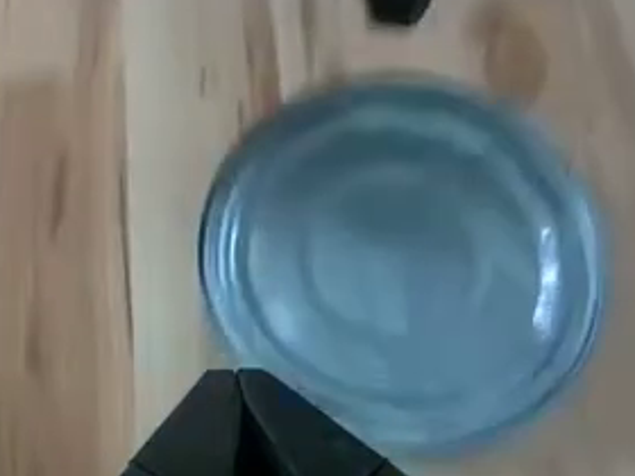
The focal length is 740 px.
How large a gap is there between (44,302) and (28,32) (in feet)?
0.278

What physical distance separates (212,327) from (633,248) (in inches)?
4.29

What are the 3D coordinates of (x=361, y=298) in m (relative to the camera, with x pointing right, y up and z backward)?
(0.008, -0.012, -0.153)

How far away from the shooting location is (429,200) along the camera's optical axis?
16.3 centimetres

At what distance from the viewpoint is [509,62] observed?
0.220 metres

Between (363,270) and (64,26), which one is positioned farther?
(64,26)

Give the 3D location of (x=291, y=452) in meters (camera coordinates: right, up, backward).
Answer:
(-0.003, -0.022, -0.077)

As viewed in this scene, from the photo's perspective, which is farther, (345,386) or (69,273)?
(69,273)

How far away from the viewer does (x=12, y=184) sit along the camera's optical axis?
0.637 ft

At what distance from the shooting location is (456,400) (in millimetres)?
148

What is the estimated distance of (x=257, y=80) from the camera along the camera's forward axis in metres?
0.212

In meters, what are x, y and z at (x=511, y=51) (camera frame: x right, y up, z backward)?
(0.052, 0.052, -0.222)

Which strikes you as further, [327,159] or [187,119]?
[187,119]

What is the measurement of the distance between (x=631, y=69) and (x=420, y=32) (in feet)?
0.188

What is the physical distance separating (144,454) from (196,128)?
0.142 m

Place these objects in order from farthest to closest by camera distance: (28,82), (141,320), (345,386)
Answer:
1. (28,82)
2. (141,320)
3. (345,386)

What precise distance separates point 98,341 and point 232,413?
10.6 cm

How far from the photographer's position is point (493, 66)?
0.720ft

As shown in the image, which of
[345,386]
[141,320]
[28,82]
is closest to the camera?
[345,386]

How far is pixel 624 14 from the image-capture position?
0.229 meters

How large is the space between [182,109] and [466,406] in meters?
0.112

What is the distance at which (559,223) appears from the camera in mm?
163

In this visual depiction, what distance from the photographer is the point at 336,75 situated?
214 millimetres
